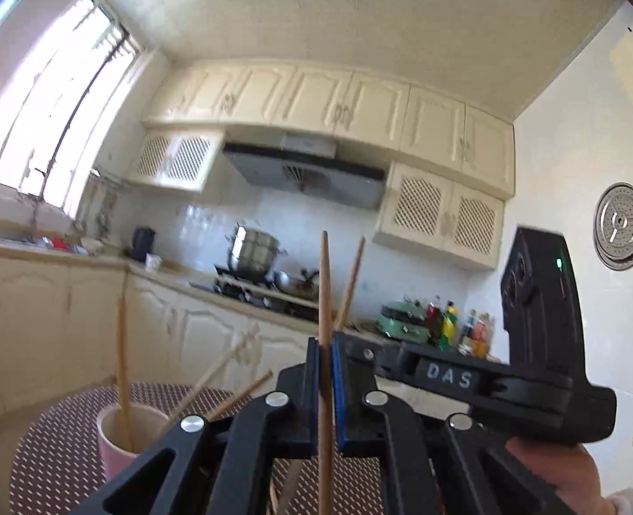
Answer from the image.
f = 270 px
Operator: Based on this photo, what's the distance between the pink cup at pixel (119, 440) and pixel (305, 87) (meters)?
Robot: 1.81
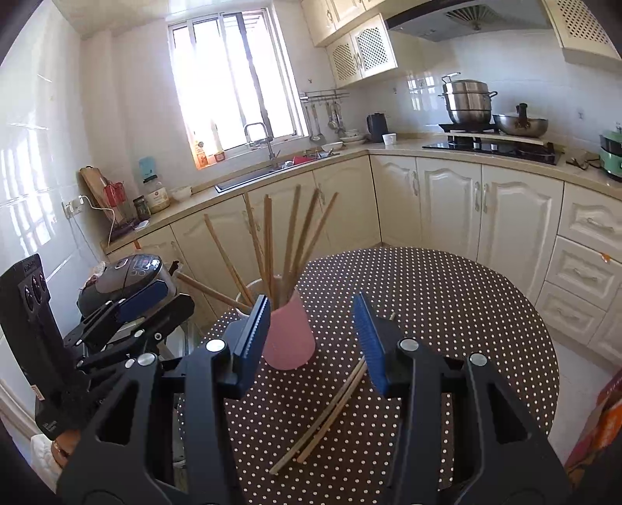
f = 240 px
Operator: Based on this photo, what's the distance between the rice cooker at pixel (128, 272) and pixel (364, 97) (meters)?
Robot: 2.25
